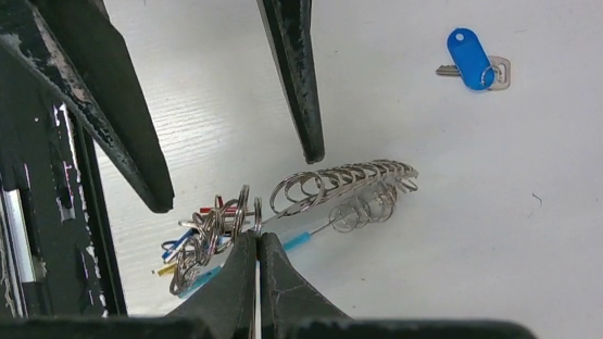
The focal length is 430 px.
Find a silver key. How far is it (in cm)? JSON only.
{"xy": [500, 65], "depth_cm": 30.6}
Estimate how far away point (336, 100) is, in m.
0.31
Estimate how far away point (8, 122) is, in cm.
31.6
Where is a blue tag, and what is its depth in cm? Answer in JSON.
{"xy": [468, 55], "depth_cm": 30.3}
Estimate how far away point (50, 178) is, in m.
0.31
